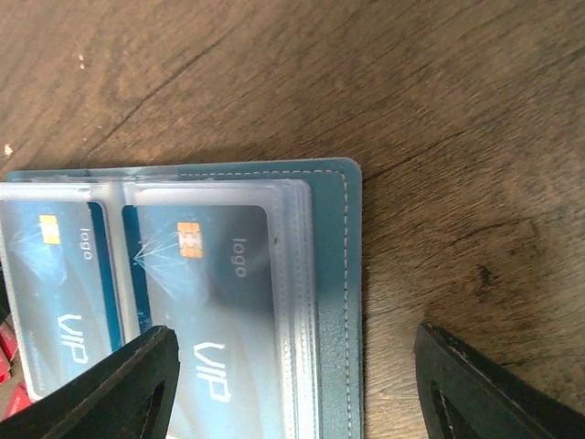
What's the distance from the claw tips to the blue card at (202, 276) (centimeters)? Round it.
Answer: roughly 4 centimeters
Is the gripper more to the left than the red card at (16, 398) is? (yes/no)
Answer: no
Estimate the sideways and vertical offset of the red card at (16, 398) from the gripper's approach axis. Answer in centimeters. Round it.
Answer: It's 15 centimeters left and 10 centimeters down in the gripper's frame.
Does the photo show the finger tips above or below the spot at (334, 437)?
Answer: In the photo, the finger tips are above the spot at (334, 437).
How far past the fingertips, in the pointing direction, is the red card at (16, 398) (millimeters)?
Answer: That'd be 58 millimeters.
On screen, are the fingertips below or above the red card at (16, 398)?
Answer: In the picture, the fingertips are above the red card at (16, 398).
